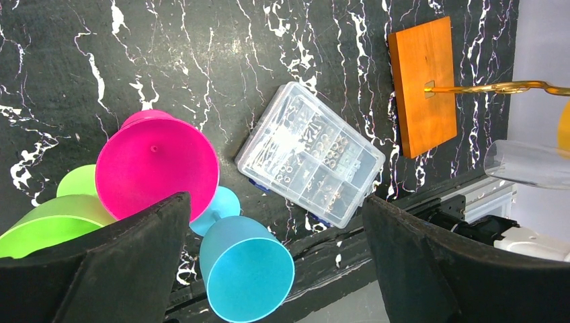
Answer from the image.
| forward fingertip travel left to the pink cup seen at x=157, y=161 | 10.6 cm |
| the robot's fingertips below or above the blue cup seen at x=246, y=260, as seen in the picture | above |
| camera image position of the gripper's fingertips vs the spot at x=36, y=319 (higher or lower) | higher |
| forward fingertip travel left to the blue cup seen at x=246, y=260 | 3.9 cm |
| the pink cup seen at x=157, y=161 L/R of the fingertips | left |
